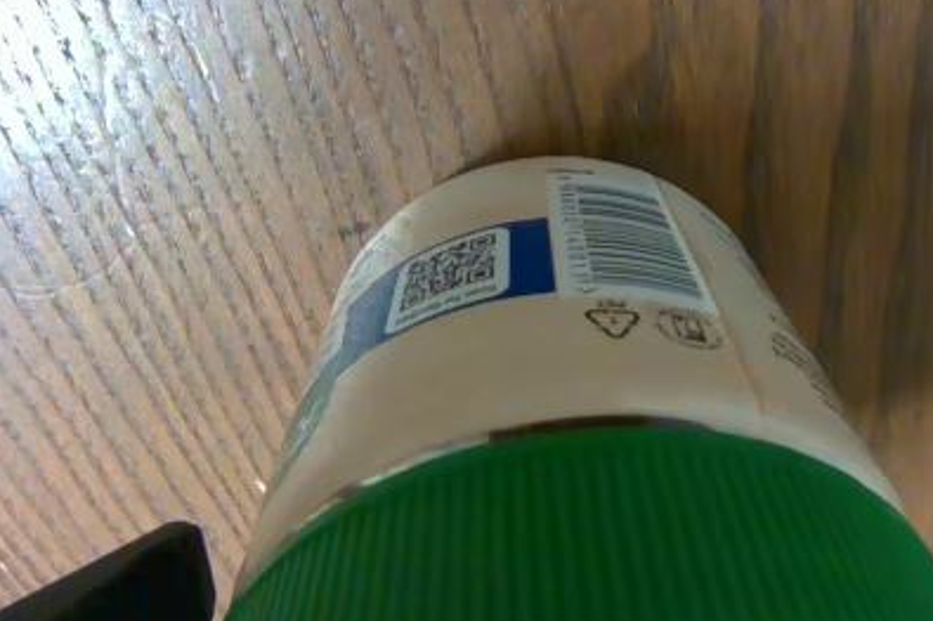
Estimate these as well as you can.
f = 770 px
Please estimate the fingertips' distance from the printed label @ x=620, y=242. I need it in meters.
Around 0.041m
